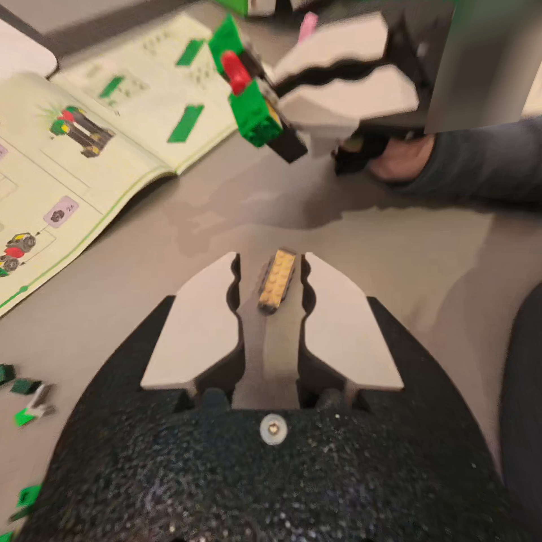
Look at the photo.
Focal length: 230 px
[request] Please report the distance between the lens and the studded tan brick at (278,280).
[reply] 18.4 cm
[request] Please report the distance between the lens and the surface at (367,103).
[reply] 13.5 cm
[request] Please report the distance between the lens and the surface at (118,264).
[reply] 18.3 cm
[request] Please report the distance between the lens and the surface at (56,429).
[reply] 14.1 cm
